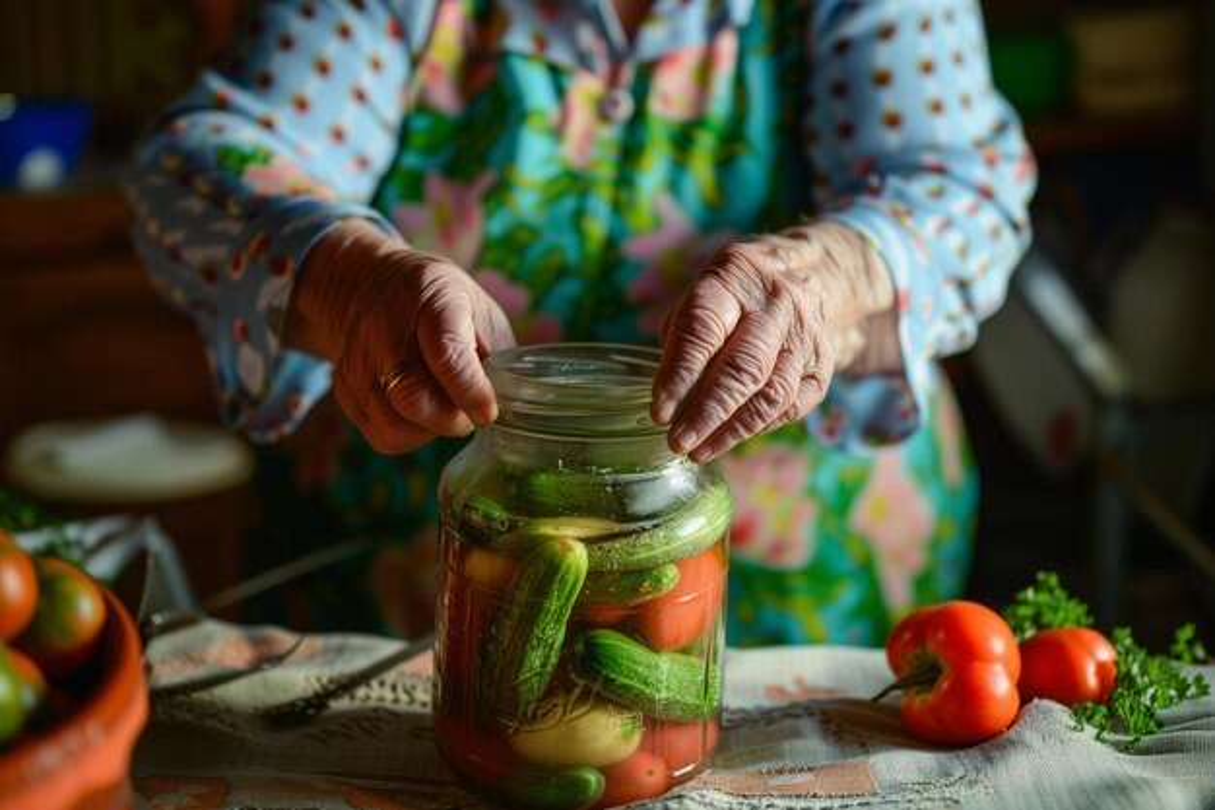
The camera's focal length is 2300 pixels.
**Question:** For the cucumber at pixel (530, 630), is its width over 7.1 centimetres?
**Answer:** No.

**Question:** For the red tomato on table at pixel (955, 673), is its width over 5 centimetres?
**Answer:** Yes.

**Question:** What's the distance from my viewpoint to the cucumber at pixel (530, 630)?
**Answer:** 111.9 centimetres.

